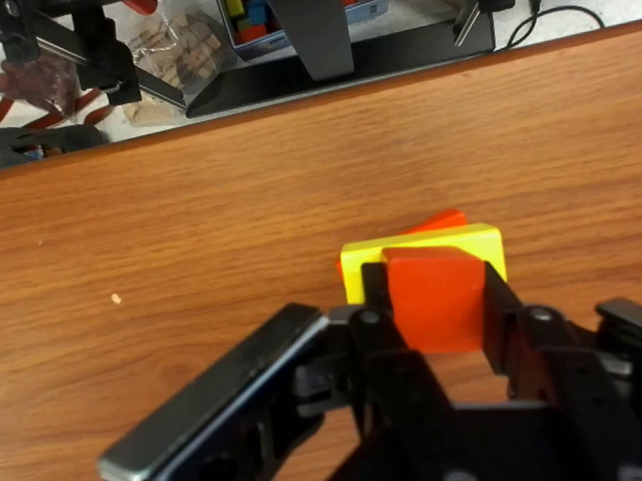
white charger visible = 0.
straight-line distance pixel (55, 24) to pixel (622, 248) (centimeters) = 32.9
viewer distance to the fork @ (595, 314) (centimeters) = Not in view.
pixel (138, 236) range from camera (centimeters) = 25.9
